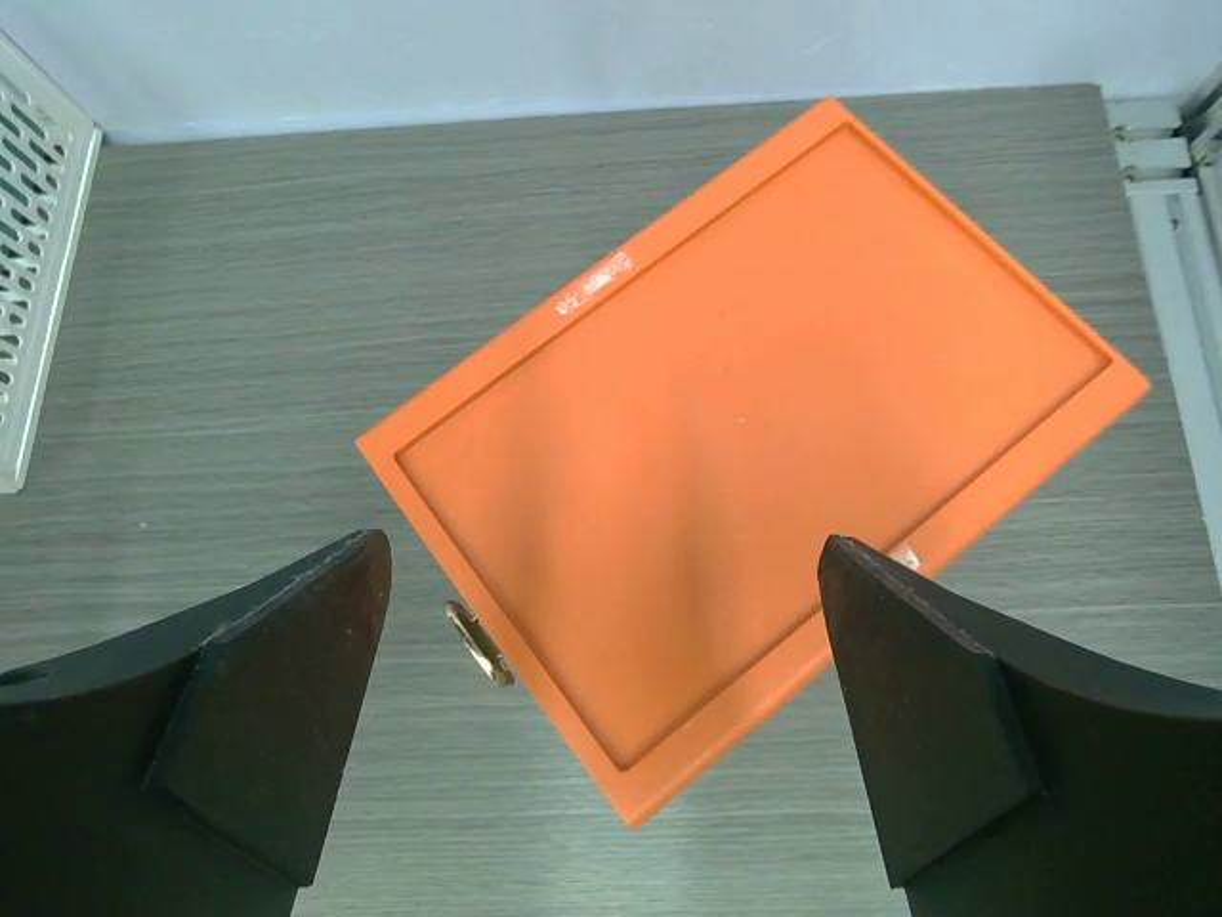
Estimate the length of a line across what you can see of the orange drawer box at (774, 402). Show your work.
True size ≈ 22.4 cm
Endpoints: (492, 638), (981, 231)
Size in the image = √((981 - 492)² + (638 - 231)²) = 636 px
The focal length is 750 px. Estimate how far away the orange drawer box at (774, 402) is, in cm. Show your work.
Distance = focal length × true size / size in the image = 750 × 22.4 / 636 = 26.4 cm
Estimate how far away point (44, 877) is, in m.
0.07
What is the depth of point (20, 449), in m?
0.43
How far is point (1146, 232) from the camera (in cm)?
43.8
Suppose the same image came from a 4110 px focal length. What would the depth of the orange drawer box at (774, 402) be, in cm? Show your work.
Distance = focal length × true size / size in the image = 4110 × 22.4 / 636 = 144.8 cm
